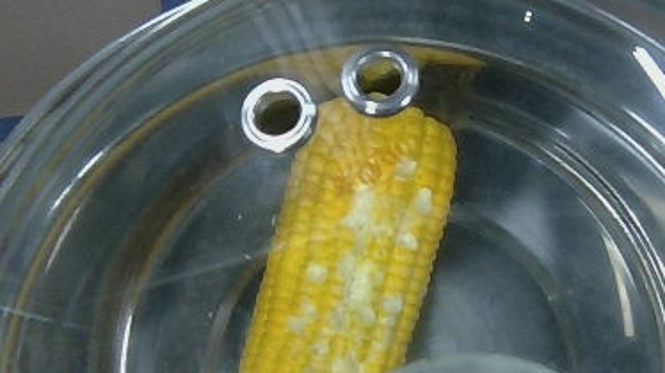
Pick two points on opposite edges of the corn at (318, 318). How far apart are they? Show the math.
Actual size: about 4.8 cm
Opposite edges: (256, 303), (410, 341)
Size in the image = sqrt((410 - 256)^2 + (341 - 303)^2) = 159 px
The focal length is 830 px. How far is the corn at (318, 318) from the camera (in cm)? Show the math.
Distance = focal length * actual size / size in the image = 830 * 4.8 / 159 = 25.1 cm
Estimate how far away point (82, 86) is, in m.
0.195
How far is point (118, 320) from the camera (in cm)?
23.7
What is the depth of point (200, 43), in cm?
20.5
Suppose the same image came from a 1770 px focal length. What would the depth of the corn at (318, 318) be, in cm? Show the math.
Distance = focal length * actual size / size in the image = 1770 * 4.8 / 159 = 53.4 cm
